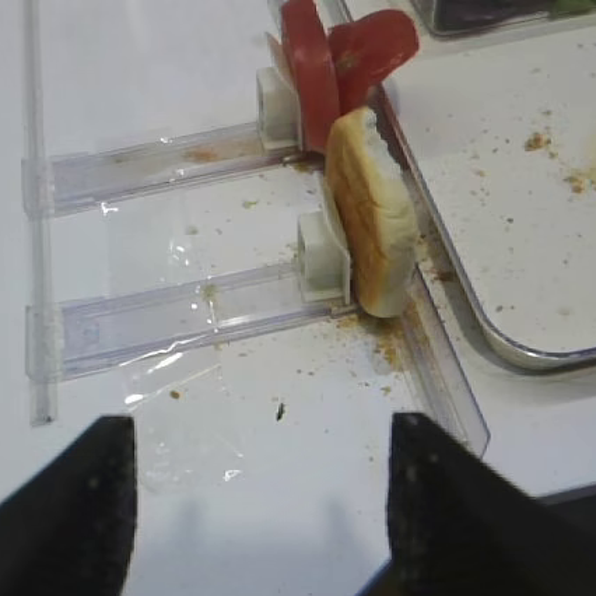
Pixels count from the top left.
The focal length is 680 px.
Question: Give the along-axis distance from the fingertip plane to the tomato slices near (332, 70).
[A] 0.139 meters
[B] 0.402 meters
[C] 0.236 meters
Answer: C

